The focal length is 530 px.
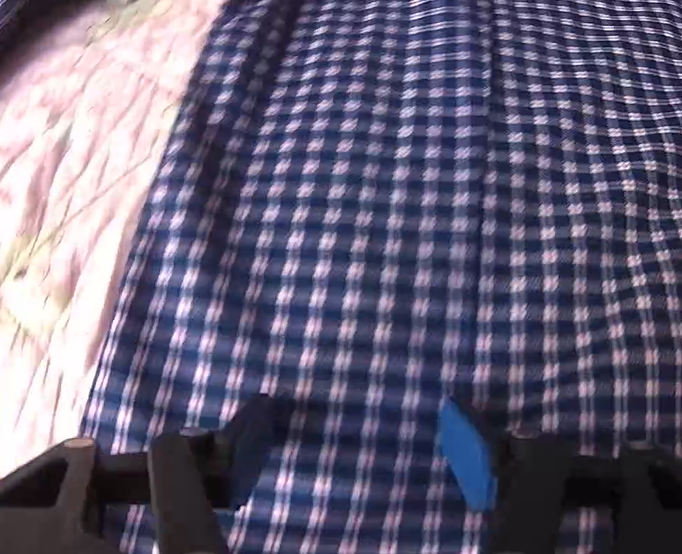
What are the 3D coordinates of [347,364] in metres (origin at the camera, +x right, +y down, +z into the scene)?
(0.002, 0.028, 0.166)

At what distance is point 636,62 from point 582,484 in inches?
8.46

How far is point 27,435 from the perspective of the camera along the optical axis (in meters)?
0.17

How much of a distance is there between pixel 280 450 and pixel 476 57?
7.16 inches

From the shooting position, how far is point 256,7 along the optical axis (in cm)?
23.5

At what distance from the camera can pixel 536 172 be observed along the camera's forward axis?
19.0 cm

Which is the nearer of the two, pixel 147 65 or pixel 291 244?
pixel 291 244

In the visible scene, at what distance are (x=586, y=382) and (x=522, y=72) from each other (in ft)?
0.45

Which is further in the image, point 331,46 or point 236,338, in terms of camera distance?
point 331,46

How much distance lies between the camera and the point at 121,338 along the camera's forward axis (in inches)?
6.82

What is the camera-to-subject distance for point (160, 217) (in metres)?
0.19

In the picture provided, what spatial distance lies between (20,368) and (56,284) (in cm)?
3.8

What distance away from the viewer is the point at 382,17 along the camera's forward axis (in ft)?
0.77

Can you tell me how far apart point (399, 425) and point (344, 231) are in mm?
71

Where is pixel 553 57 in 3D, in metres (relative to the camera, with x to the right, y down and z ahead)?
(0.098, -0.103, 0.215)

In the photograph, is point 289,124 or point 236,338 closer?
point 236,338

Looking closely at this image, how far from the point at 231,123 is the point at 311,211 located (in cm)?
5.6

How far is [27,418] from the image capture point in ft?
0.56

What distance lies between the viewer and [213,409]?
16.4 cm

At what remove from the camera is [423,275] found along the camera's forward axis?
0.18 metres

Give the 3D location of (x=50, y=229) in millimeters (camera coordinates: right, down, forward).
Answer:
(-128, -22, 206)
